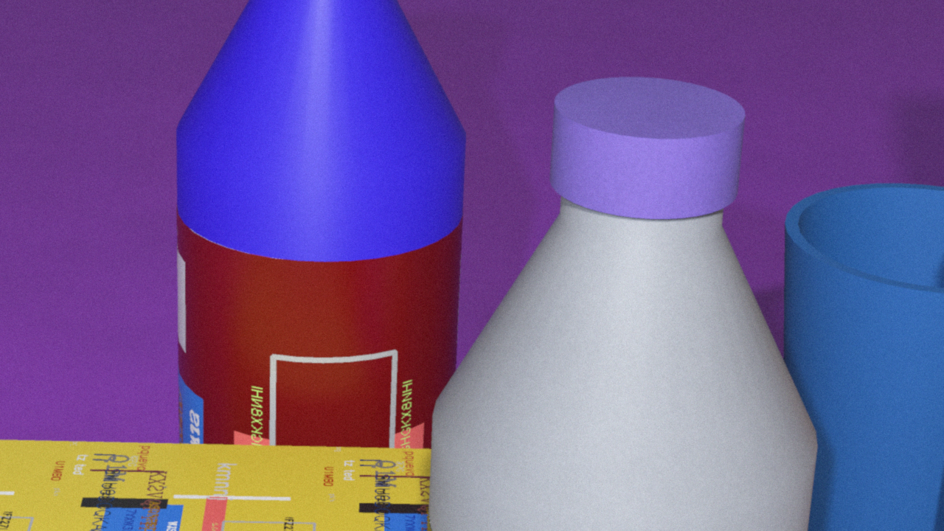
What is the range offset of the spot at pixel [887, 380] behind the spot at pixel [603, 431]? I need it in centimetres. A rough figure will do. Number only.
Answer: 14
how far between the spot at pixel [378, 487] and the spot at pixel [788, 221]
I need it in centimetres. A rough figure will do. Number only.
Answer: 11
I want to know how far the spot at pixel [322, 244] is from the camera. I need it in centimetres. A rough figure will do. Number only.
Answer: 47
Check which of the spot at pixel [594, 436] and the spot at pixel [231, 332] is farther from the camera.
Answer: spot at pixel [231, 332]
Work out how far the spot at pixel [378, 487] is from the camera's viewpoint. I need it in centimetres. A rough figure will do. Number only.
Answer: 46
